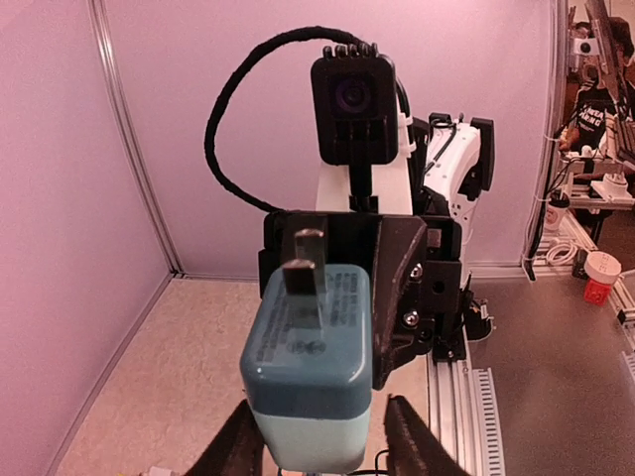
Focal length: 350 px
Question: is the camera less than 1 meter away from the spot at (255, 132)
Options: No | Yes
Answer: Yes

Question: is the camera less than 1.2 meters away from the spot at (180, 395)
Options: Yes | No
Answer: Yes

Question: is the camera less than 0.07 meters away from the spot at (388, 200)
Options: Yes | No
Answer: No

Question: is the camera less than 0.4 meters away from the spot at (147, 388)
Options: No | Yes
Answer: No

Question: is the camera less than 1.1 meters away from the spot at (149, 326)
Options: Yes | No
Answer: Yes

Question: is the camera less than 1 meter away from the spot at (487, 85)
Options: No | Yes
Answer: Yes

